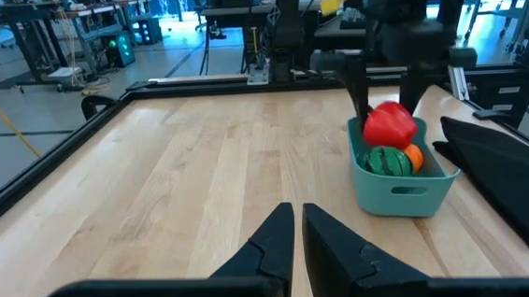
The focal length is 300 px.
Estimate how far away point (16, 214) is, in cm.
37.9
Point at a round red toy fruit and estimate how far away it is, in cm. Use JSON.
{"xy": [391, 126], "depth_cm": 33.6}
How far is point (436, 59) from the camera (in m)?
0.297
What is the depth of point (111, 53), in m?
3.983
